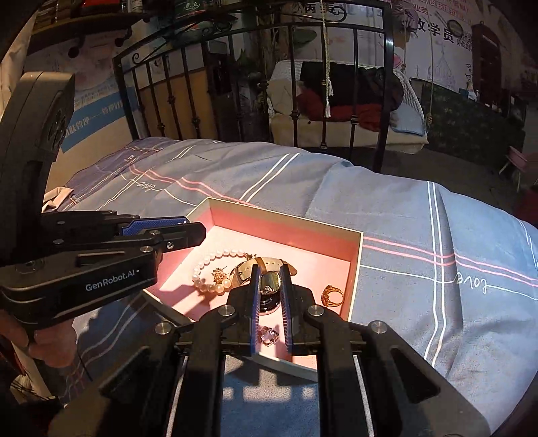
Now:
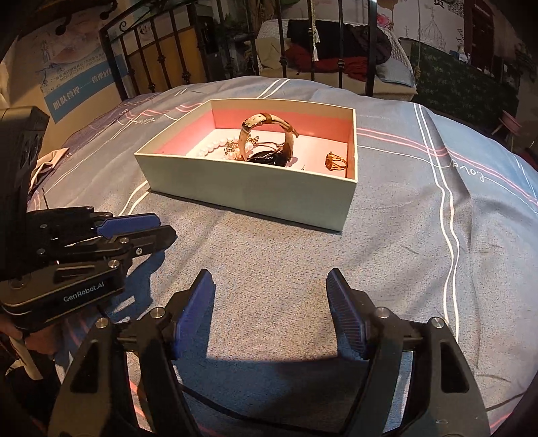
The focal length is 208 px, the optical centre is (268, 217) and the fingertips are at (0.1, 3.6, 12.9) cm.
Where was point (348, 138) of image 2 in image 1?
[351, 258]
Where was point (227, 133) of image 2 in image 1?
[224, 238]
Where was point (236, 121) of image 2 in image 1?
[234, 223]
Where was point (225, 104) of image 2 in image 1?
[223, 204]
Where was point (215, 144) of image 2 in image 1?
[211, 255]
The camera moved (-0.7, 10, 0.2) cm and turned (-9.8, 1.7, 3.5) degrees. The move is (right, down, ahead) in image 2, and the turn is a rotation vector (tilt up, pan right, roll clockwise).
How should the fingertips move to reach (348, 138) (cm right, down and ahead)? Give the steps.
Same point in image 1: (351, 258)
Lens distortion: too large to triangulate
Estimated depth ≈ 23.0 cm
Right of the camera ≈ 9.9 cm
Down from the camera ≈ -9.8 cm
Offset = (right, down, depth) − fingertips = (9.9, -9.8, 23.0) − (0.1, 3.6, 12.9) = (9.8, -13.4, 10.1) cm
Would the fingertips close on that exact spot? no
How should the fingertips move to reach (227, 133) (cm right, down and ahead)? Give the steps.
Same point in image 1: (224, 238)
Lens distortion: too large to triangulate
Estimated depth ≈ 27.2 cm
Right of the camera ≈ -5.8 cm
Down from the camera ≈ -11.9 cm
Offset = (right, down, depth) − fingertips = (-5.8, -11.9, 27.2) − (0.1, 3.6, 12.9) = (-5.9, -15.5, 14.3) cm
Would the fingertips close on that exact spot? no
